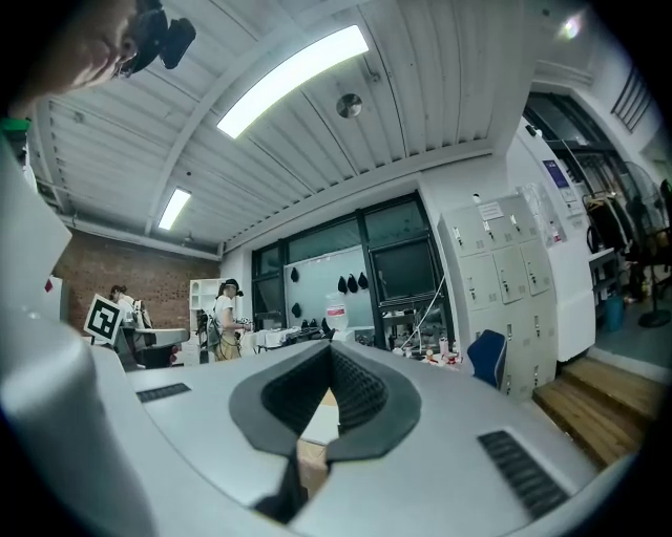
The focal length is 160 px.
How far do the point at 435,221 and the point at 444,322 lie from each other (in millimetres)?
1362

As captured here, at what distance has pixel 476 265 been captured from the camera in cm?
104.8

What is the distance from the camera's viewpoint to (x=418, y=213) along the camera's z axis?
215.4cm

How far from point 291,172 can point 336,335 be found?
84.69 inches

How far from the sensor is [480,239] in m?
1.051

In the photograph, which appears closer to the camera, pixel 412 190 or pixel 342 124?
pixel 342 124

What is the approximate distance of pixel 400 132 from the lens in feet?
4.764

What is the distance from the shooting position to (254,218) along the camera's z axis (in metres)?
2.844

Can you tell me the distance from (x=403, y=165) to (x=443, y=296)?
1793 millimetres

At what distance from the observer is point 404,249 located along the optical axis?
212.3 centimetres

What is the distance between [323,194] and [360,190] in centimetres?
59.3

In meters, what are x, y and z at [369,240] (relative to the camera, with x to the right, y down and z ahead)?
(0.555, -0.372, 2.399)

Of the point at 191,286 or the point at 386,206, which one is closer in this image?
the point at 386,206

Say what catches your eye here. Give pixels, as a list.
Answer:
- notebook [316,420]

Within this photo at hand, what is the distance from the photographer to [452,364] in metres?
1.142

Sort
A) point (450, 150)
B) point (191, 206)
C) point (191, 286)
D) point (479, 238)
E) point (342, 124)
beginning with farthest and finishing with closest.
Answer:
1. point (191, 286)
2. point (191, 206)
3. point (450, 150)
4. point (342, 124)
5. point (479, 238)

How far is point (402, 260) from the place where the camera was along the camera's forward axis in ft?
7.021

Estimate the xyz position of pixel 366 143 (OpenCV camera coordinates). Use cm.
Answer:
(40.6, -145.8, 160.9)
